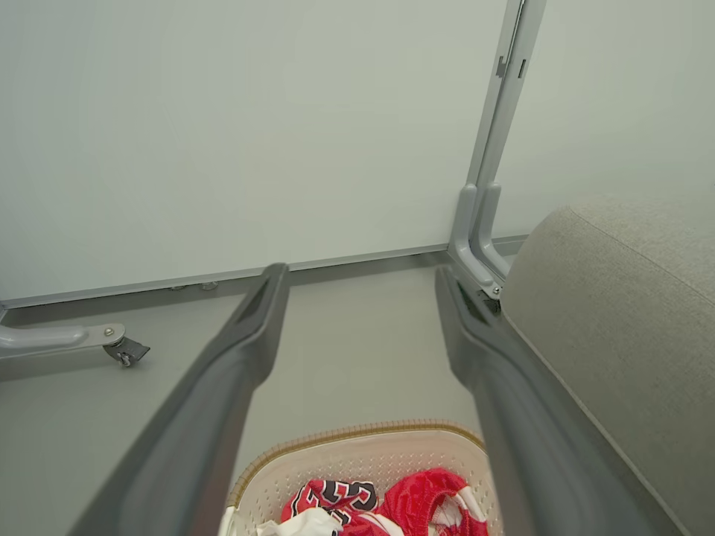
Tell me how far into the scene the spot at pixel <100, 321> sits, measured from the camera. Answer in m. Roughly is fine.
Around 0.71 m.

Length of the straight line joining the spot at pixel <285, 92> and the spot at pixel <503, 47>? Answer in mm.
roughly 420 mm

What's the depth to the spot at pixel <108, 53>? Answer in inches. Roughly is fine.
19 in, roughly.

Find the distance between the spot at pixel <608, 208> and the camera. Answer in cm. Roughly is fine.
That's 52 cm.

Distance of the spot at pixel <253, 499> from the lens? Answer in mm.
381 mm, roughly.

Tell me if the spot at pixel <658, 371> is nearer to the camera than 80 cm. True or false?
true

